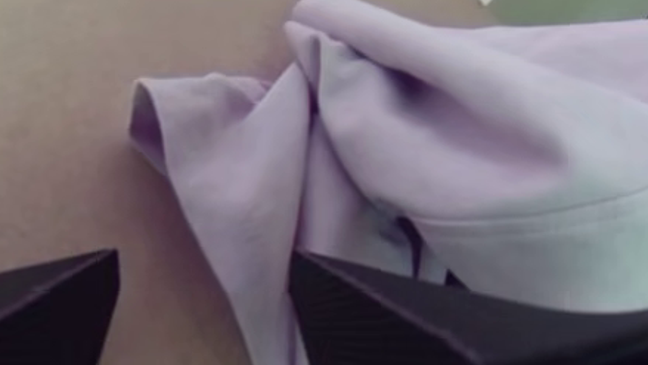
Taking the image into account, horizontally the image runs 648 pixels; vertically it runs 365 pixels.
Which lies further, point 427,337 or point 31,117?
point 31,117

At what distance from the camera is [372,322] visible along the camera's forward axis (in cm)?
6.9

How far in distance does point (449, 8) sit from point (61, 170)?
35.4 cm

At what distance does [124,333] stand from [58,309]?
0.05 meters

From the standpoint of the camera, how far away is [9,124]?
11.6 centimetres

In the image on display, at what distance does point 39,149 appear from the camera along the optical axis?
11.9 centimetres

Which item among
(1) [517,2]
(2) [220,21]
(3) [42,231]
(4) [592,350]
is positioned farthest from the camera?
(1) [517,2]

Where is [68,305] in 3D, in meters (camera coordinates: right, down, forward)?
(-0.041, 0.021, 0.075)

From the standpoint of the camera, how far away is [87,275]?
8.4 cm

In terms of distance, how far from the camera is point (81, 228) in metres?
0.12

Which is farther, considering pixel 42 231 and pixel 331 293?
pixel 42 231

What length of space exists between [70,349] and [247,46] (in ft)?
0.49

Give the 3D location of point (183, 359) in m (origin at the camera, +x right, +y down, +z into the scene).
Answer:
(-0.033, 0.045, 0.119)

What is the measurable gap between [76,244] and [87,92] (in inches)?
1.97

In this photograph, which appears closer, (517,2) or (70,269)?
(70,269)

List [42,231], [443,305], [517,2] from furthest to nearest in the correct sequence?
[517,2] > [42,231] > [443,305]

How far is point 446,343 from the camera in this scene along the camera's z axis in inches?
2.00

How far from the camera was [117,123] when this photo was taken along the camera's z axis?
14.0 centimetres

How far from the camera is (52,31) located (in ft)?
0.46

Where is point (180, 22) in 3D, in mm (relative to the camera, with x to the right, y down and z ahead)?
(-53, -60, 181)

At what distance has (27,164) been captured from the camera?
11.5 centimetres

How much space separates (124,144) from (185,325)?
0.06 metres

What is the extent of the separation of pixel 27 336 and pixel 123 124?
0.09 metres
